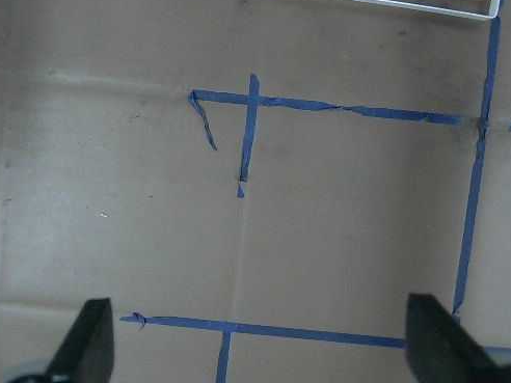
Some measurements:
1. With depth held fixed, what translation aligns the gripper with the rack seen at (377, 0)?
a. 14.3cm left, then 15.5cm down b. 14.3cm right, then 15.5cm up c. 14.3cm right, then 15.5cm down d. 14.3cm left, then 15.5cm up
b
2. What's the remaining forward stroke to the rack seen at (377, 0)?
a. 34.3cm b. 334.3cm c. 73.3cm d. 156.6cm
a
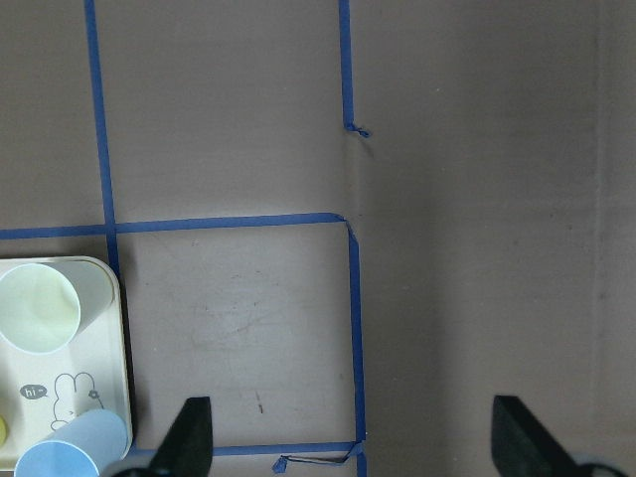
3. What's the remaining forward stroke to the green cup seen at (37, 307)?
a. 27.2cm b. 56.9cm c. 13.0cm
a
